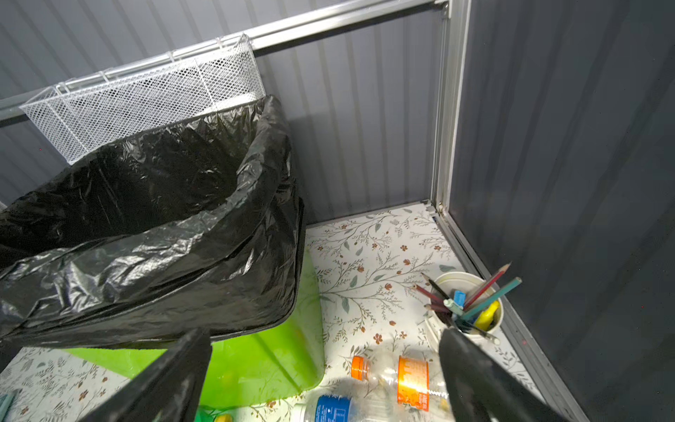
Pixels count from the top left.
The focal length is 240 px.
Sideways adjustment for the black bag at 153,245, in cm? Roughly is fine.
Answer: left 10 cm
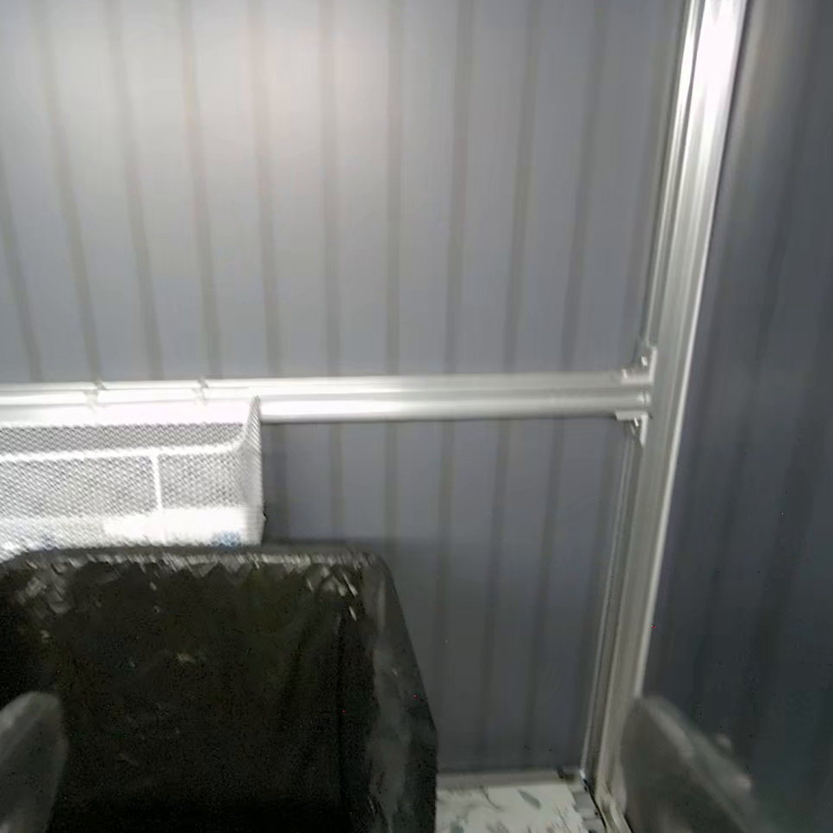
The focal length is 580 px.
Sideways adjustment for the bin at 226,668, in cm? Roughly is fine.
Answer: left 9 cm
